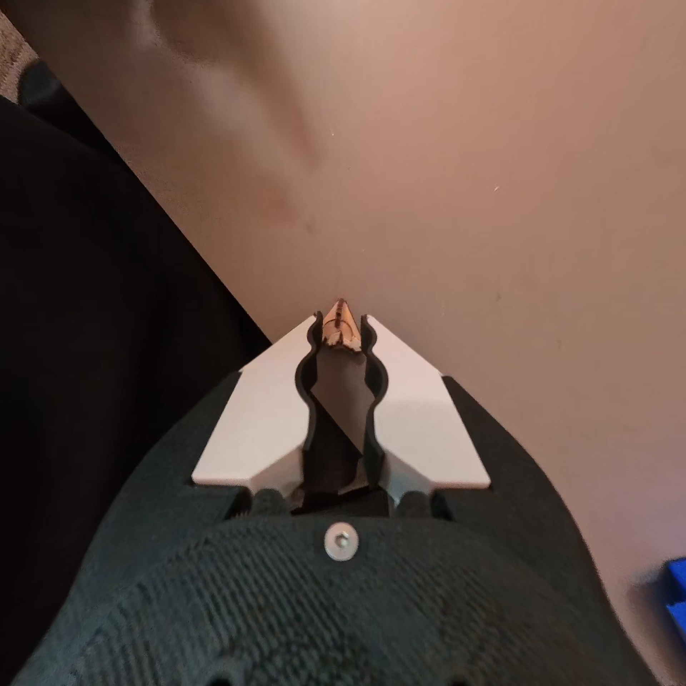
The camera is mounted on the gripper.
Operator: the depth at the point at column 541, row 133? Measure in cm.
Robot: 12.6 centimeters
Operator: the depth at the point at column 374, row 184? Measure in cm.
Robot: 14.2 centimeters
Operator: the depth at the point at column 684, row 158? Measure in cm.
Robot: 12.3 centimeters
